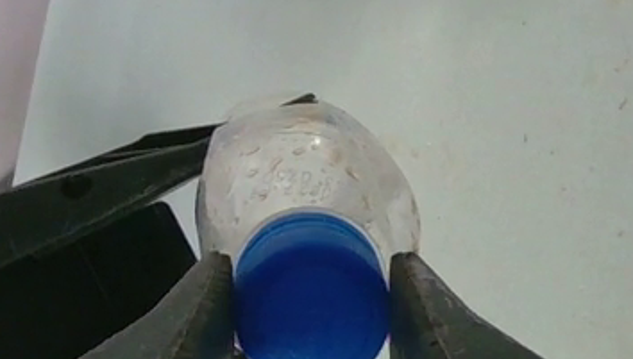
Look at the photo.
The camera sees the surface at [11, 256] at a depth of twenty-two centimetres.
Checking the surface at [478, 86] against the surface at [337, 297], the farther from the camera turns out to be the surface at [478, 86].
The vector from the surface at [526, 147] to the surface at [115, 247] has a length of twenty-three centimetres.
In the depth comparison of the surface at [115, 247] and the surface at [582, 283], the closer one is the surface at [115, 247].
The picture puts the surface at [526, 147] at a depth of forty centimetres.
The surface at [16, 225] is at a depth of twenty-two centimetres.
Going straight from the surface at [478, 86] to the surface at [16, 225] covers twenty-seven centimetres.
